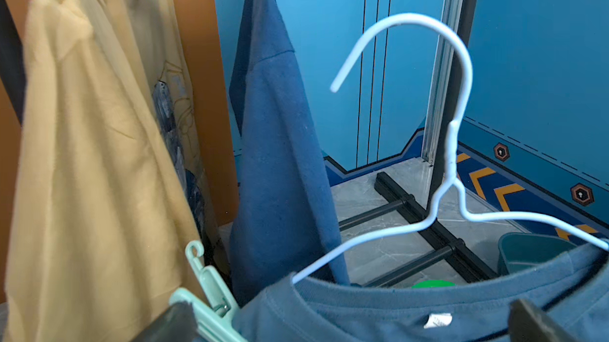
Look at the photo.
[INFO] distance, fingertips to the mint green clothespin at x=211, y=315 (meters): 0.141
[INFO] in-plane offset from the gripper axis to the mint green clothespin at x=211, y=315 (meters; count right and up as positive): -0.084, -0.092
